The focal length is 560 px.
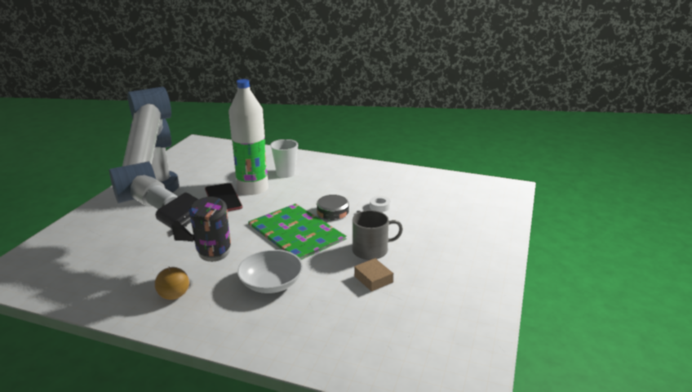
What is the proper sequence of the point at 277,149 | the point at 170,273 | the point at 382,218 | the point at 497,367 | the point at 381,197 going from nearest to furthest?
the point at 497,367 < the point at 170,273 < the point at 382,218 < the point at 381,197 < the point at 277,149

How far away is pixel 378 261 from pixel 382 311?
0.451ft

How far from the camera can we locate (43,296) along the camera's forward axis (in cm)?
116.9

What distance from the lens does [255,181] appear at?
60.83 inches

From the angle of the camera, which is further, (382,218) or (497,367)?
(382,218)

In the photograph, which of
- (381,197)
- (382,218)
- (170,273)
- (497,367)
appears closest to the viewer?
(497,367)

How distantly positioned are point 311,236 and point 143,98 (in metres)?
0.540

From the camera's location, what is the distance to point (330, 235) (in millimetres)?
1357

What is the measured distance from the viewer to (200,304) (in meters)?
1.145

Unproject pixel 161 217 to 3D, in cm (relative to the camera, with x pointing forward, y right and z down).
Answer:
(118.3, -39.0, 4.6)

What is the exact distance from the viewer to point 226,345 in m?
1.041

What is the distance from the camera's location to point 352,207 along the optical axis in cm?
150.1

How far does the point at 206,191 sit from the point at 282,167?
0.749 feet

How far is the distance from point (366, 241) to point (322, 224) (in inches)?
7.13

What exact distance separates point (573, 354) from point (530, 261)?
58.9 cm

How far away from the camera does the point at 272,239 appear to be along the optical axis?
1344 millimetres

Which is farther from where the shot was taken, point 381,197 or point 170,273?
point 381,197

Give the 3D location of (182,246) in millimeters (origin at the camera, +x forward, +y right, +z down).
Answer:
(1335, -389, 119)

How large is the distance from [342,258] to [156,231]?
0.478 meters

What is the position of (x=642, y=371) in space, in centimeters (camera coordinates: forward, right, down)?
(198.1, 104.7, 62.1)

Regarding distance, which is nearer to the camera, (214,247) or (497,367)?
(497,367)

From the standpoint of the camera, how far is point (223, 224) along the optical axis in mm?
1137

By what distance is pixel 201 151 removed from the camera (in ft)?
6.000
